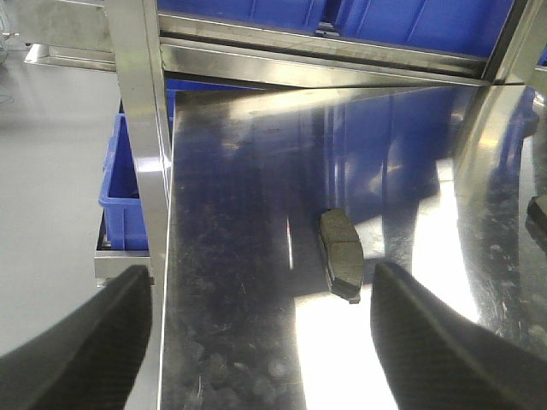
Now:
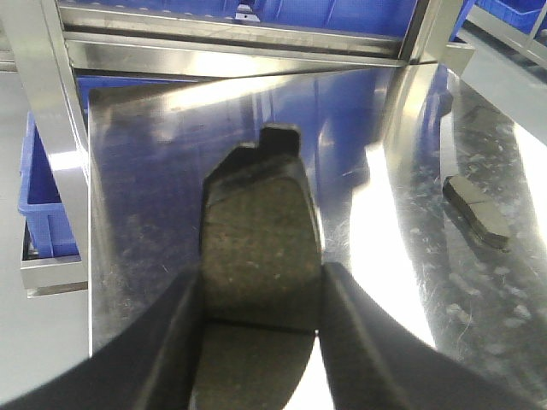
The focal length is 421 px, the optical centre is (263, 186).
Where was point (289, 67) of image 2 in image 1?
[366, 81]
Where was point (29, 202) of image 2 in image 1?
[109, 195]
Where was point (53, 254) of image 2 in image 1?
[124, 247]
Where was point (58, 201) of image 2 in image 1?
[135, 196]
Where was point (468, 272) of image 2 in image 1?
out of view
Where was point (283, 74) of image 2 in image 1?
[359, 87]
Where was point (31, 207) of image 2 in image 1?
[110, 200]
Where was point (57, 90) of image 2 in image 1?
[148, 90]
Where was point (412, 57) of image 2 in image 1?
[497, 78]
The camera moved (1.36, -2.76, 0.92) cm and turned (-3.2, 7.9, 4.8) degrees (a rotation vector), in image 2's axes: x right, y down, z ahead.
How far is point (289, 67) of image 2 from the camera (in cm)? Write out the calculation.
Match in image 1: (366, 81)
Lens distortion: small
With the camera's turn undone = (366, 81) rotated by (3.2, -7.9, -4.8) degrees = (297, 52)
Shift in y = 52 - 67 = -15 px
Pixels from centre = 52 - 186 = -134 px
Depth = (focal length · move down - pixels from centre · move ahead) / shift = (421 · (-2.76) - (-134) · 0.92) / (-15) = (-1161.96 - (-123.28)) / (-15) = -1038.68 / (-15) = 69.2 cm
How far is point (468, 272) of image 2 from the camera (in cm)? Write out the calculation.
Match in image 1: out of view, so can't triangulate
Depth ≈ 41.9 cm
